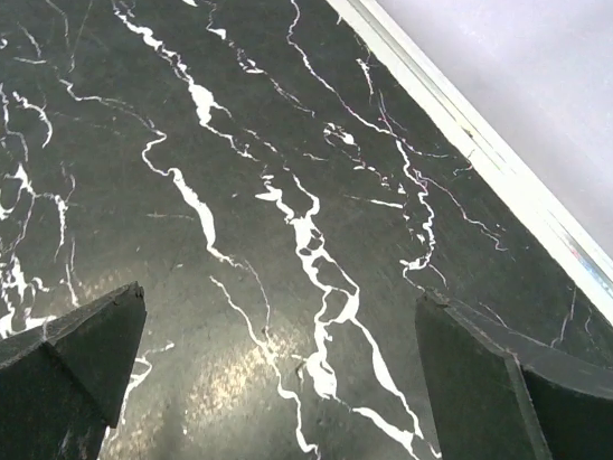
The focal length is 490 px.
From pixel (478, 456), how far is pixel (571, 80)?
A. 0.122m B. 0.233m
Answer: B
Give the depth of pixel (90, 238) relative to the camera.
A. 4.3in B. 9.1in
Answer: B
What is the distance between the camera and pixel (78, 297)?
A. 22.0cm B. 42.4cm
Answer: A
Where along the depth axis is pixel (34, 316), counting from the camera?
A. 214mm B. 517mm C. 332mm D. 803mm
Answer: A
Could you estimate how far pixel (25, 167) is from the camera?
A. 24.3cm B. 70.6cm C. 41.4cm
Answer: A
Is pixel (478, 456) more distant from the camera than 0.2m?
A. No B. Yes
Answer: A
